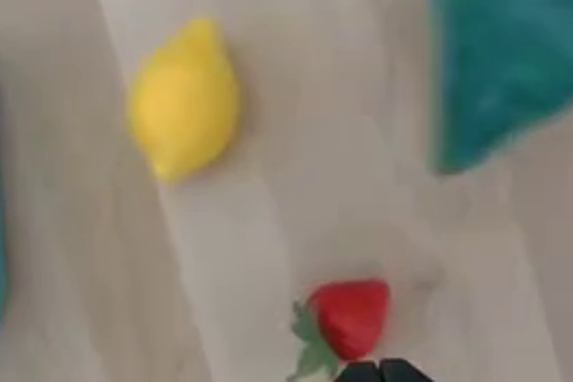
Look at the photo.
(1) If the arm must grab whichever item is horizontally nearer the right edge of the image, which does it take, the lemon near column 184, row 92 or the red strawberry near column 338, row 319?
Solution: the red strawberry
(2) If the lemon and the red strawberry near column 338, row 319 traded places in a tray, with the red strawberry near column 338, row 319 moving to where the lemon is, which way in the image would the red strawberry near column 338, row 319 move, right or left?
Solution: left
